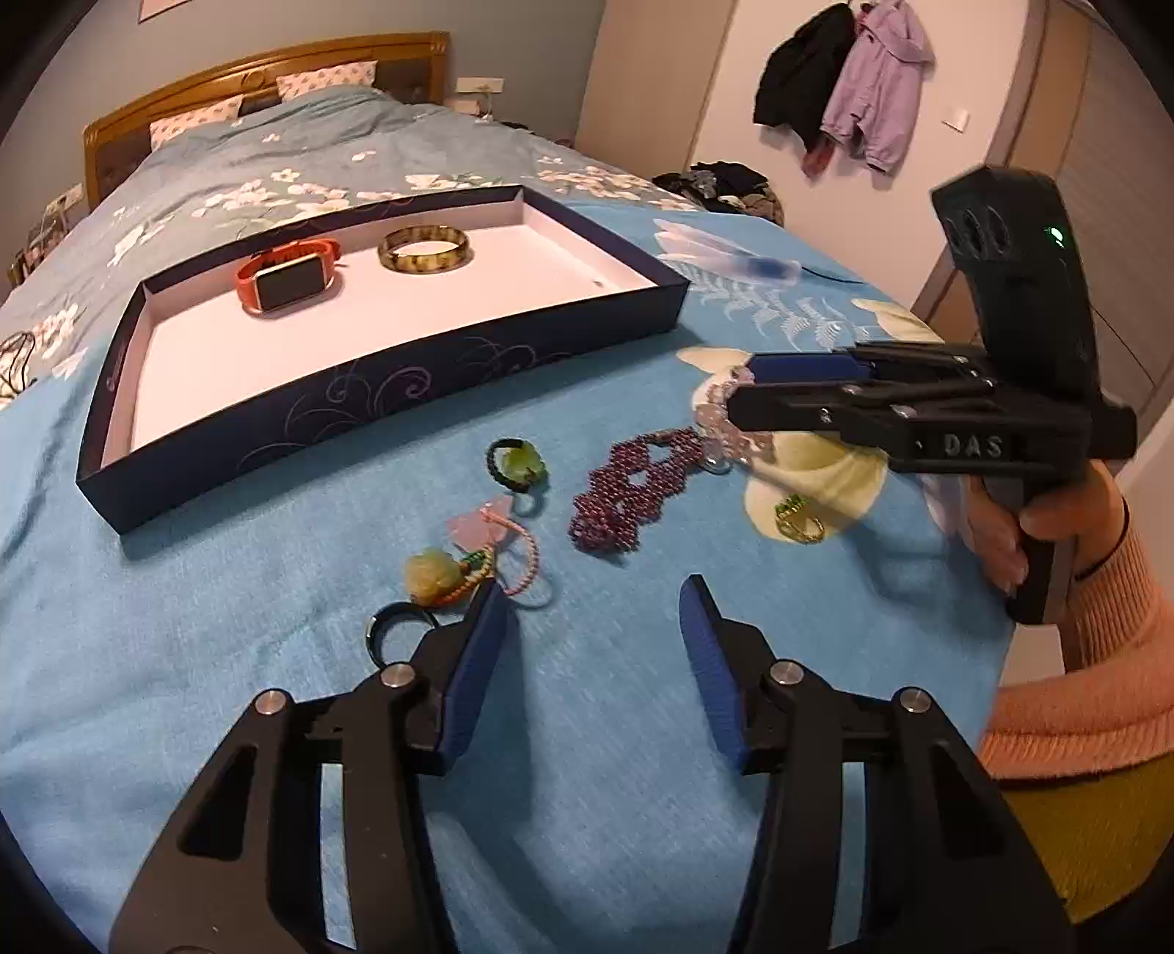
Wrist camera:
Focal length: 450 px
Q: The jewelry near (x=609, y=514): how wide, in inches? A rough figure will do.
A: 1 in.
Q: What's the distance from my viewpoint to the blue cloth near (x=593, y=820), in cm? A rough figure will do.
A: 9 cm.
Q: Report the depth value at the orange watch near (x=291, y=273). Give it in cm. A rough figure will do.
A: 19 cm.
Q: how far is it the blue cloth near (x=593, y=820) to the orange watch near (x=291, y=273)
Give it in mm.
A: 274 mm.
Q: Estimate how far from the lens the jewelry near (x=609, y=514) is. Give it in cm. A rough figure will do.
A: 15 cm.
